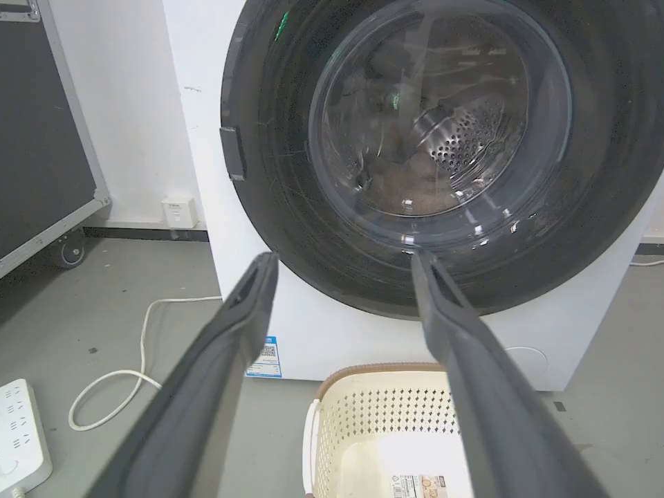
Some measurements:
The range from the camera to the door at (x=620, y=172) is 13.6 inches.
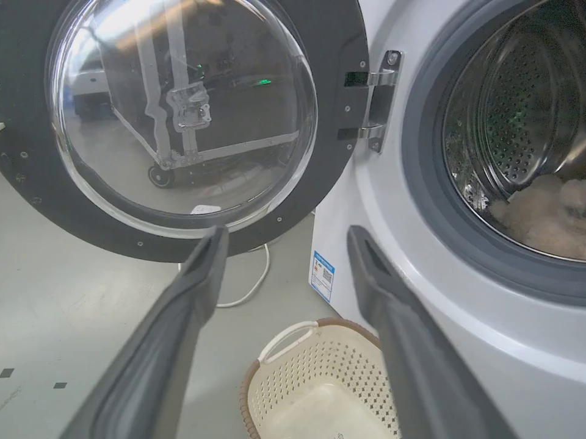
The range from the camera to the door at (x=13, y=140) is 11.9 inches.
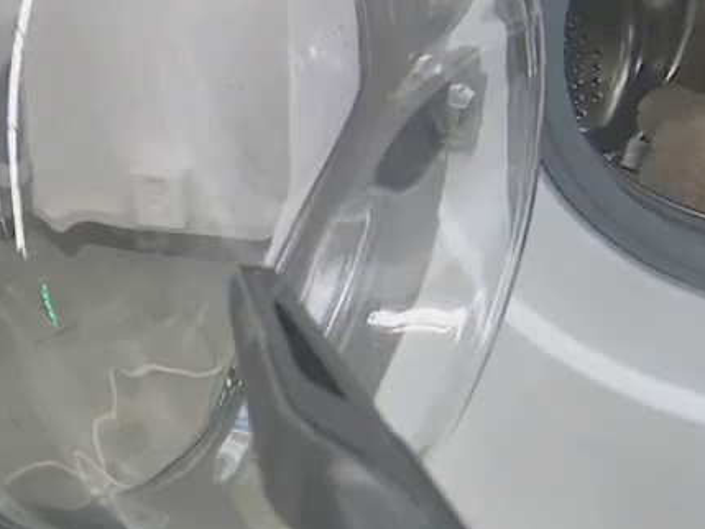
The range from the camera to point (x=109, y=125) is 9.5 inches.
